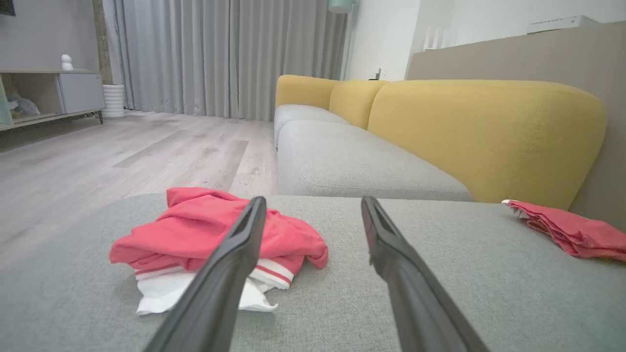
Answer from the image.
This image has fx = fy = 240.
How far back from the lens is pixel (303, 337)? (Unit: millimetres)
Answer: From the viewpoint of this photo, pixel (303, 337) is 195 millimetres away.
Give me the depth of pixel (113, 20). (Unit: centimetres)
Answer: Relative to the camera, pixel (113, 20) sits at a depth of 273.8 centimetres.
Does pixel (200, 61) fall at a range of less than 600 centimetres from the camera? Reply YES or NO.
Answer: YES
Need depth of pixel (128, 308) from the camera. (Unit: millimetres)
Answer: The distance between the lens and pixel (128, 308) is 203 millimetres.
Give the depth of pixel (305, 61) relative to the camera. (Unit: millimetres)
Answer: The distance between the lens and pixel (305, 61) is 3341 millimetres.
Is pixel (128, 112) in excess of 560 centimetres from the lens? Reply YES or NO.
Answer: NO
